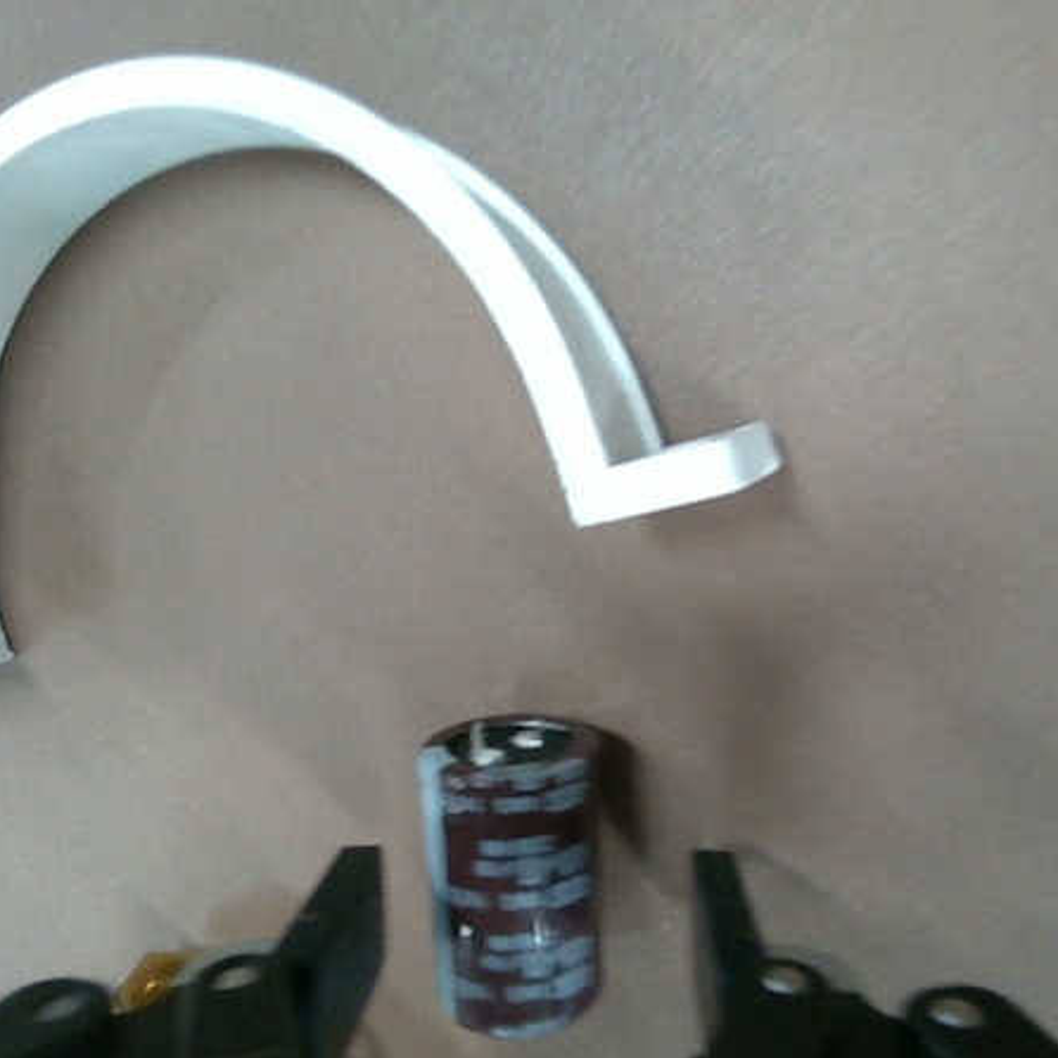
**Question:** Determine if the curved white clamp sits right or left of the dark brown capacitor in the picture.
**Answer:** left

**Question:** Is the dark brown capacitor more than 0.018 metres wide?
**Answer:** yes

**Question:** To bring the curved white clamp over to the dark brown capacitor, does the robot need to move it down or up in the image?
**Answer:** down

